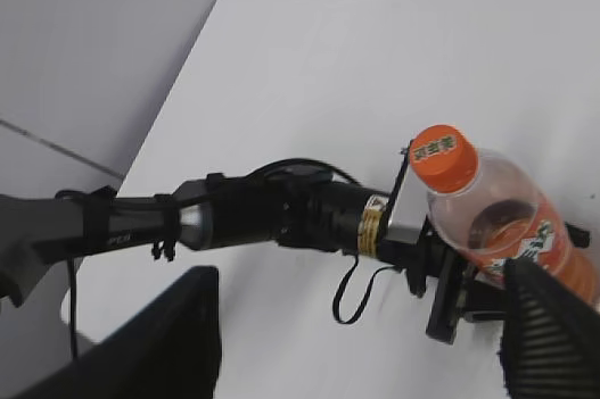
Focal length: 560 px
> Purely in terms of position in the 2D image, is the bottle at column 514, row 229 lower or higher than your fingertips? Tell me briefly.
In the 2D image, the bottle at column 514, row 229 appears higher than the fingertips.
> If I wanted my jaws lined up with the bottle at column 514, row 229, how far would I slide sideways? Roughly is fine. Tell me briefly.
From here, 3 inches right.
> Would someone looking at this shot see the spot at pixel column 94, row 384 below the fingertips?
Yes.
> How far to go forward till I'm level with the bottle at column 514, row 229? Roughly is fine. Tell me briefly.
Close to 6 inches.
